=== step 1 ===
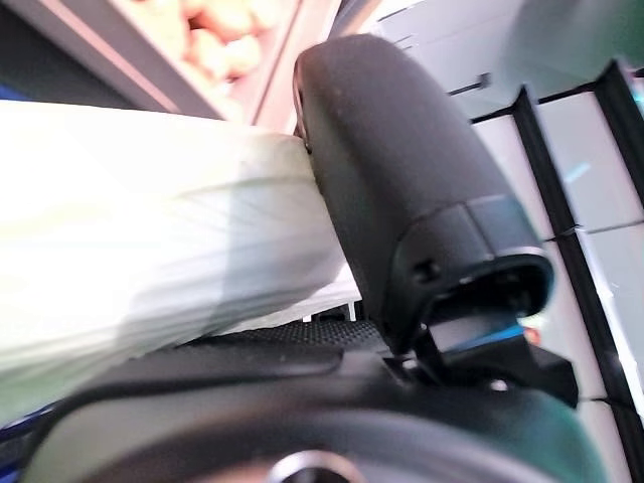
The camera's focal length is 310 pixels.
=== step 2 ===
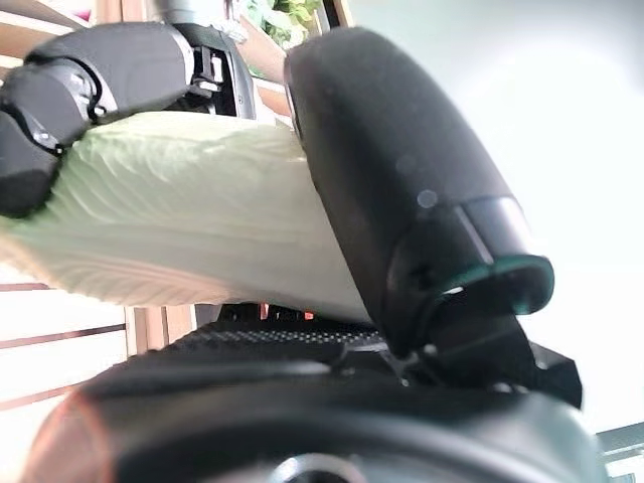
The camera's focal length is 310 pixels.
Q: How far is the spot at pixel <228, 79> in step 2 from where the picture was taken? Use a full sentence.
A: The range from the camera to the spot at pixel <228, 79> in step 2 is 19.9 centimeters.
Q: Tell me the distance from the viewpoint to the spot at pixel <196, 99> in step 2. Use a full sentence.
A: The z-distance from the camera to the spot at pixel <196, 99> in step 2 is 19.4 centimeters.
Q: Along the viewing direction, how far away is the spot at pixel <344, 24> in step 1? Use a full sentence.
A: Looking through the camera, the spot at pixel <344, 24> in step 1 is about 47.7 centimeters away.
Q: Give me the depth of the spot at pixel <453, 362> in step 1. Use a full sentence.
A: The spot at pixel <453, 362> in step 1 lies at roughly 5.2 centimeters from the camera.
